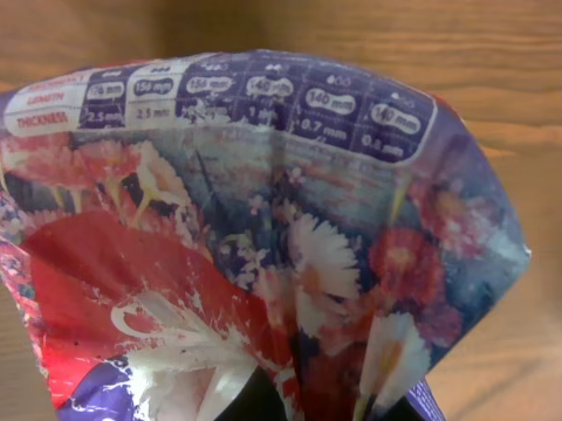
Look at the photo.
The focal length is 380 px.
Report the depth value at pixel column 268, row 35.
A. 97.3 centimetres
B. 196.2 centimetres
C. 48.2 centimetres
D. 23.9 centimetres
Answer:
D.
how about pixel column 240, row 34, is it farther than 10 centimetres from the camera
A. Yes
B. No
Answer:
A.
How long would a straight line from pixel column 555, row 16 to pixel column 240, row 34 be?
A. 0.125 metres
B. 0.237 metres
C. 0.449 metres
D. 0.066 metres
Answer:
B.
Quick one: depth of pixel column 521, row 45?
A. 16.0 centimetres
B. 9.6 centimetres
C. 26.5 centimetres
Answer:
C.
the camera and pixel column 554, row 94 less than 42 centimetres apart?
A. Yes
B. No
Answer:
A.
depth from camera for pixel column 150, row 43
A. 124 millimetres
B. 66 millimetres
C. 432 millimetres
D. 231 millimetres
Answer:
D.
